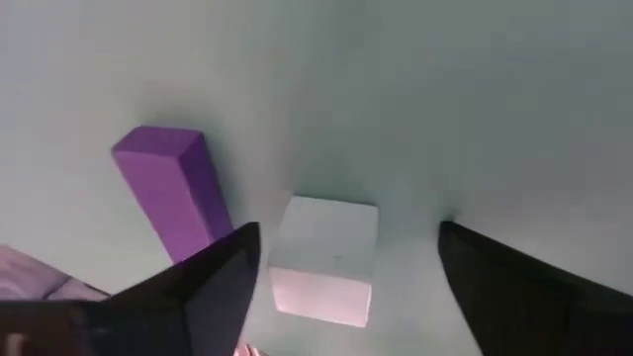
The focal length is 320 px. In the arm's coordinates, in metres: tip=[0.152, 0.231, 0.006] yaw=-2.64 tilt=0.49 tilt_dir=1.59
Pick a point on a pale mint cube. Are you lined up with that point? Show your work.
Pale mint cube: pixel (326, 259)
Going straight down, the gripper lands at: (349, 234)
Gap right in the picture ≈ -0.004 m
Gap up in the picture ≈ 0.011 m (measured parallel to the ground, though from here the point appears below the landing spot)
Picture right, in the arm's axes = (cos(yaw), sin(yaw)) = (cos(-2.64), sin(-2.64)) = (-0.877, -0.481)
Picture up, in the arm's axes = (-sin(yaw), cos(yaw)) = (0.481, -0.877)
Move = gap right * picture right + gap up * picture up = -0.004 * (-0.877, -0.481) + 0.011 * (0.481, -0.877) = (0.009, -0.008) m
Goal = tip + move = (0.152, 0.231) + (0.009, -0.008) = (0.161, 0.223) m
Length of the move = sqrt(0.009^2 + (-0.008)^2) = 0.012 m
Lined up (within 0.02 m)? 0.012 < 0.02, so yes
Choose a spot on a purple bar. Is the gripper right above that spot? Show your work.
Purple bar: pixel (174, 193)
Going straight down, the gripper lands at: (349, 234)
Gap right in the picture ≈ -0.056 m
Gap up in the picture ≈ 0.015 m
Picture right, in the arm's axes = (cos(yaw), sin(yaw)) = (cos(-2.64), sin(-2.64)) = (-0.877, -0.481)
Picture up, in the arm's axes = (-sin(yaw), cos(yaw)) = (0.481, -0.877)
Move = gap right * picture right + gap up * picture up = -0.056 * (-0.877, -0.481) + 0.015 * (0.481, -0.877) = (0.056, 0.014) m
Goal = tip + move = (0.152, 0.231) + (0.056, 0.014) = (0.208, 0.245) m
Length of the move = sqrt(0.056^2 + 0.014^2) = 0.058 m
Lined up (within 0.02 m)? 0.058 >= 0.02, so no
